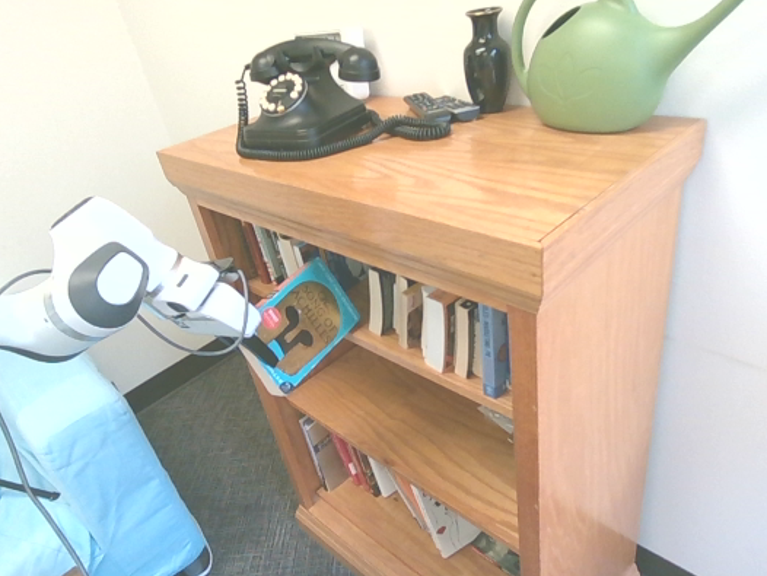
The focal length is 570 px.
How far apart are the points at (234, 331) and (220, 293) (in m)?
0.061
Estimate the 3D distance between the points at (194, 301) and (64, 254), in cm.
15.3
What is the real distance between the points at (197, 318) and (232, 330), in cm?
7.3
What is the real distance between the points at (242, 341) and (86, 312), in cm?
23.6
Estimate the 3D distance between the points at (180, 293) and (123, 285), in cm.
7.9
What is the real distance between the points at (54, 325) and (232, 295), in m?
0.205
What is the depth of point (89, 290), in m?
0.640
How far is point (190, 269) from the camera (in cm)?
76.0
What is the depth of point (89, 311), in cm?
64.2
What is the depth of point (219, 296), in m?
0.746
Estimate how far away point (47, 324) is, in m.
0.666
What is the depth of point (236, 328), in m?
0.756
